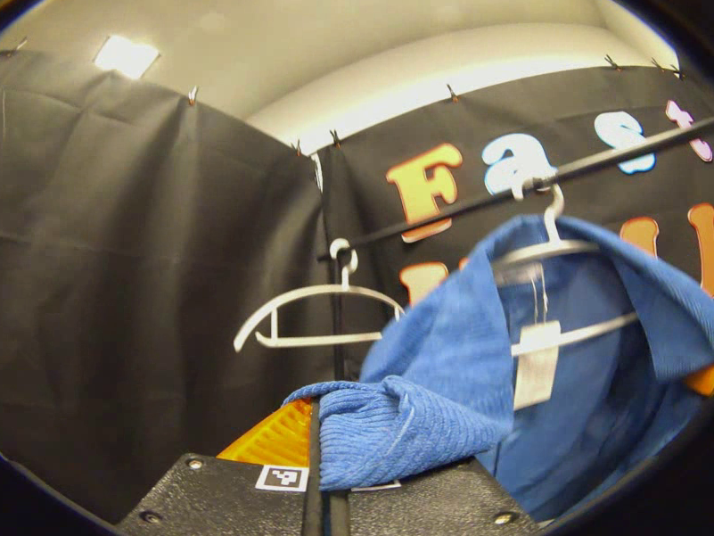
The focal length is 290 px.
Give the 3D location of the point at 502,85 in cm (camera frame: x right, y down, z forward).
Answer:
(55.2, -72.8, 72.4)

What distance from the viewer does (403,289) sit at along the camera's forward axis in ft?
2.867

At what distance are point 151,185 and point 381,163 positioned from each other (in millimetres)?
801

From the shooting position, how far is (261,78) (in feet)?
5.929

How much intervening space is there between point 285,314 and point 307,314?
9.2 cm

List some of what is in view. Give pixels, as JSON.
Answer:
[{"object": "empty hanger", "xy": [313, 320]}, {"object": "dark rail", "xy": [616, 155]}, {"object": "blue corduroy jacket", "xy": [438, 375]}, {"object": "white hanger", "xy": [553, 249]}]

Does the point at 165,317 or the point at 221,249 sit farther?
the point at 221,249

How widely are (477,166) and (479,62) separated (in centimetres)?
129.2

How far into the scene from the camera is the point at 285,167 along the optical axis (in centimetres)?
107.1

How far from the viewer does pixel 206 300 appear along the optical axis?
67.2 cm

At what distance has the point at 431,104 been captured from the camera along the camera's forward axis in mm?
909

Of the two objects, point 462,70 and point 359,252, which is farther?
point 462,70

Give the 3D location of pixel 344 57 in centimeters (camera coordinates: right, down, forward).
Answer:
(-4.7, -191.2, 169.7)

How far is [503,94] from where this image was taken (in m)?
0.725

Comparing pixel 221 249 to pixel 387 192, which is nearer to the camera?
pixel 221 249

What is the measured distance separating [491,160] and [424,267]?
43.0cm

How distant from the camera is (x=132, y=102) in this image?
0.495 metres

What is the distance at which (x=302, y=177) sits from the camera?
3.796 feet
